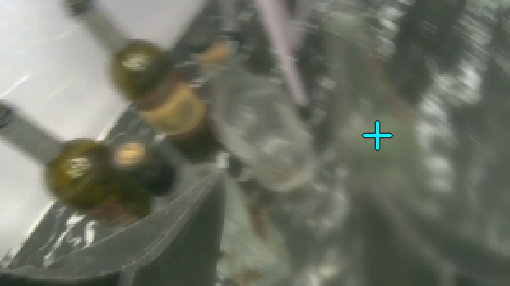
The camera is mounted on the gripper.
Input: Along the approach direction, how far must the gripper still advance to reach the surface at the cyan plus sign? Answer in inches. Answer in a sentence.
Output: Along the gripper's pointing direction, the surface at the cyan plus sign lies ahead of the fingertips by 6.2 in.
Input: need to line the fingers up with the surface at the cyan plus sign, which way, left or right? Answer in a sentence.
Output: Aligning the TCP with the surface at the cyan plus sign requires a shift to the right.
